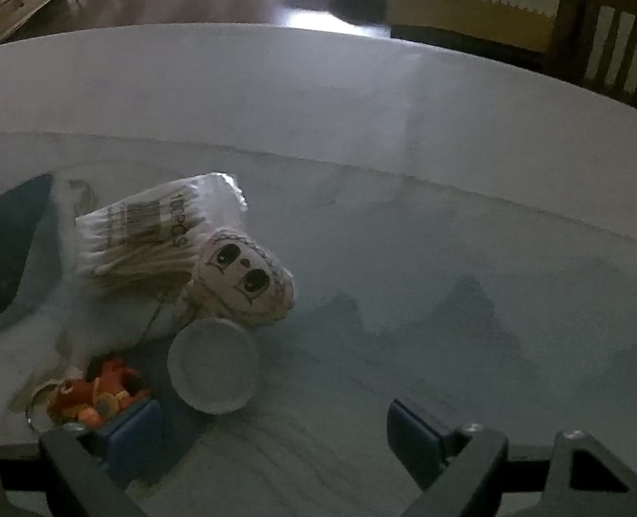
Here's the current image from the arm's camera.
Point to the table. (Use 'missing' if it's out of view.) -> 474,184
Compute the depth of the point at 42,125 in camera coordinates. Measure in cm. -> 32.8
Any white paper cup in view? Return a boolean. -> True
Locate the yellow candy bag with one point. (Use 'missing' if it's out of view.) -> missing
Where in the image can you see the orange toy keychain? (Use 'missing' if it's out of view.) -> 100,391
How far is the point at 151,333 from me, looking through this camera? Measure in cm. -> 21.5
